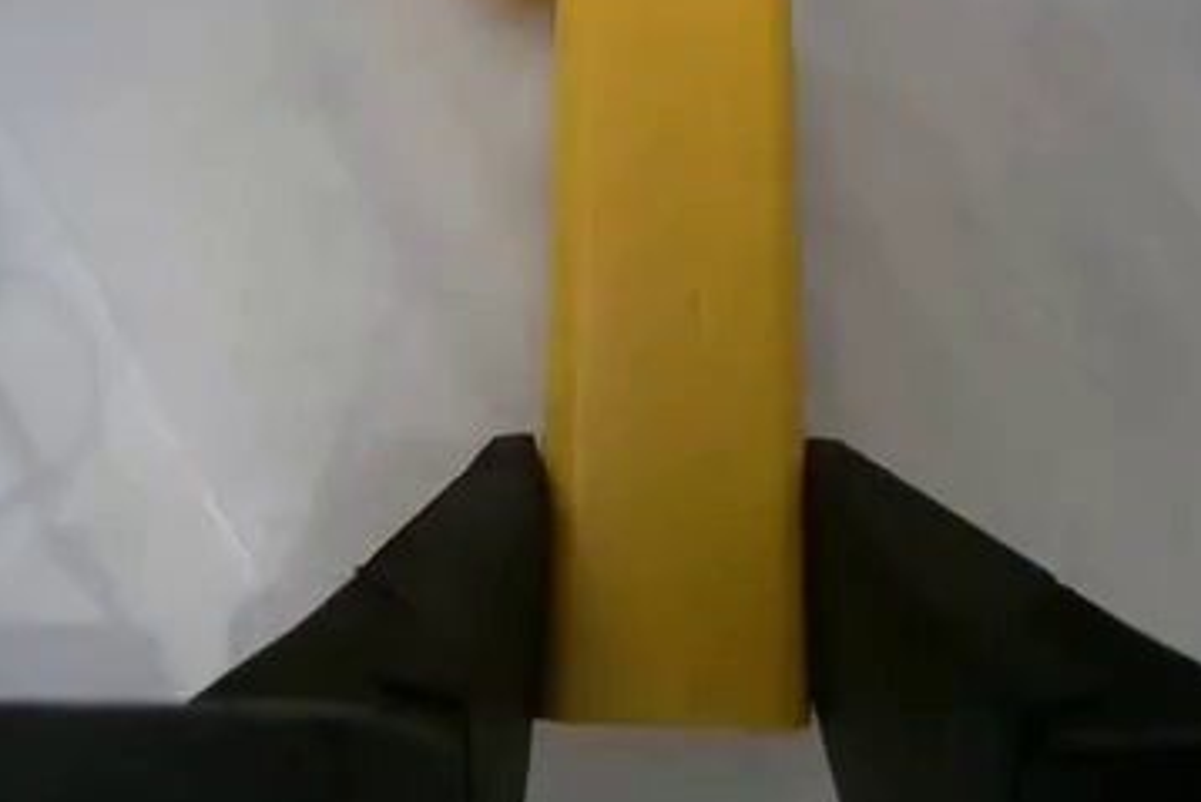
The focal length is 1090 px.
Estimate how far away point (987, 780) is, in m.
0.065
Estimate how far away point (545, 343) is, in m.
0.105
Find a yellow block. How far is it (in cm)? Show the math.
Location: (675, 216)
Opposite edges: (550, 340), (795, 337)
Apparent size = √((795 − 550)² + (340 − 337)²) = 245 px
Physical size ≈ 2.3 cm
Depth = focal length × physical size ÷ apparent size = 1090 × 2.3 ÷ 245 = 10.2 cm
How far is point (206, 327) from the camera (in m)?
0.114
